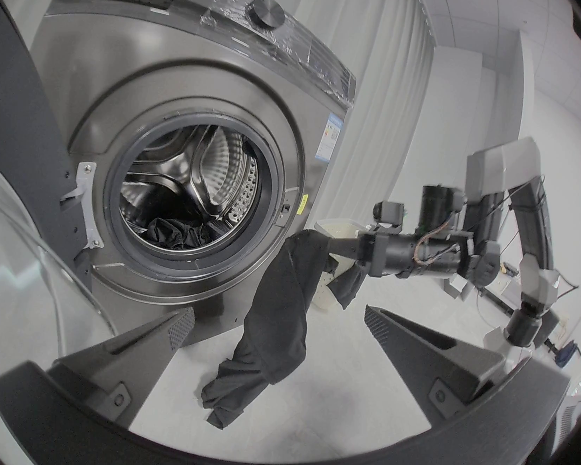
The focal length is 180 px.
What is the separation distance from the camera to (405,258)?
0.215m

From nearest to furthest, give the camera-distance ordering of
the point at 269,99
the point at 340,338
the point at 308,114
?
the point at 269,99, the point at 308,114, the point at 340,338

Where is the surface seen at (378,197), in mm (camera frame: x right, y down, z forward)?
(1036, -395, 2027)

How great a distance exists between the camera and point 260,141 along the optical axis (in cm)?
29.1

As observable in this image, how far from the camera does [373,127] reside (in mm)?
1231

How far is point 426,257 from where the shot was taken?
0.207 metres

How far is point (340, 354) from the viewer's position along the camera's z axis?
24.66 inches

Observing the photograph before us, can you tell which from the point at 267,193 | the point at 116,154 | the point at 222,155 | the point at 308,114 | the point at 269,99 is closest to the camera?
the point at 116,154

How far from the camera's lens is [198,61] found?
0.157 metres

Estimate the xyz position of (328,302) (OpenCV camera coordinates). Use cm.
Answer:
(17.1, 31.2, 78.6)

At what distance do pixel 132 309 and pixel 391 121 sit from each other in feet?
6.725

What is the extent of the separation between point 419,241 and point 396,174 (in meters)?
2.411

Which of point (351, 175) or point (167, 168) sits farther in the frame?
point (351, 175)

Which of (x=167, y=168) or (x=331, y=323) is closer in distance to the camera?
(x=167, y=168)

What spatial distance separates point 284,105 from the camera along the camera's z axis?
0.277 m

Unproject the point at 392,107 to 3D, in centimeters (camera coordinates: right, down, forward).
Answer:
(93.2, -108.1, 129.5)

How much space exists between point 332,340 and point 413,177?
2.327 m

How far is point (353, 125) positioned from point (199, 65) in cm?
114.6

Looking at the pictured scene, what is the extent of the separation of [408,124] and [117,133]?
8.278 ft

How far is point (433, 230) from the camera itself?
0.671 ft

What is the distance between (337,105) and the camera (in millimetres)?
355

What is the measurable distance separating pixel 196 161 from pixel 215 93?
0.329 meters
